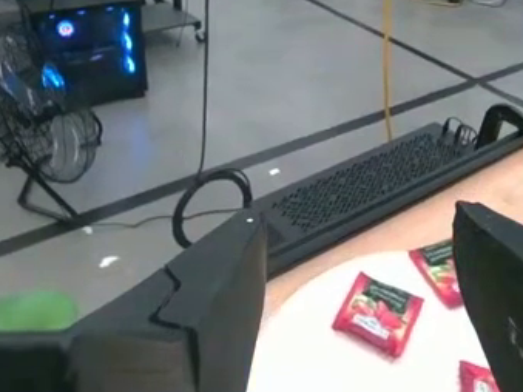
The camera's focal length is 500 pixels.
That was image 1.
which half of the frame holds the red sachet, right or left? right
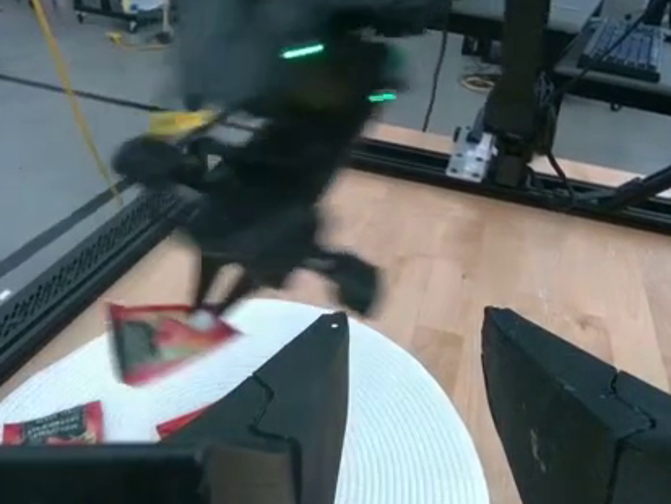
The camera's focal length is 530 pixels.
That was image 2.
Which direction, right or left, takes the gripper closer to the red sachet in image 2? left
